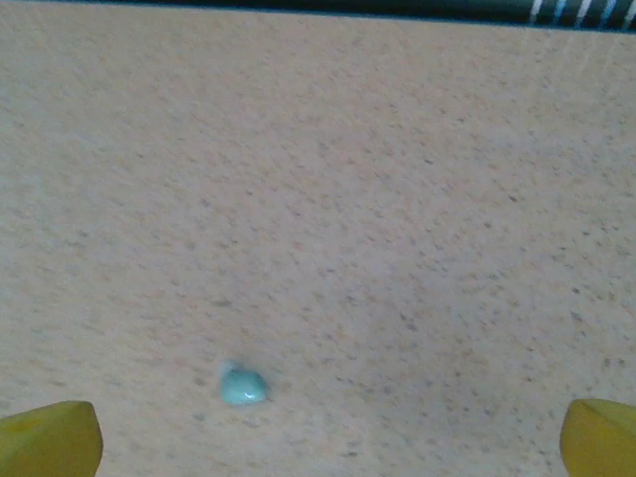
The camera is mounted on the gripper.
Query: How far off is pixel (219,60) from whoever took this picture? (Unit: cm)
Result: 38.5 centimetres
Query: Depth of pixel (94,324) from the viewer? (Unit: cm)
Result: 25.7 centimetres
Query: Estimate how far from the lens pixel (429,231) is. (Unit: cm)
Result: 27.5 centimetres
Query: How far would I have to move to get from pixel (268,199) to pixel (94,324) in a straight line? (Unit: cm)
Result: 12.3 centimetres
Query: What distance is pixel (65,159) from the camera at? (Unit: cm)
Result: 33.3 centimetres
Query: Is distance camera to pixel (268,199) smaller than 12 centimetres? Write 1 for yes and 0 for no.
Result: 0
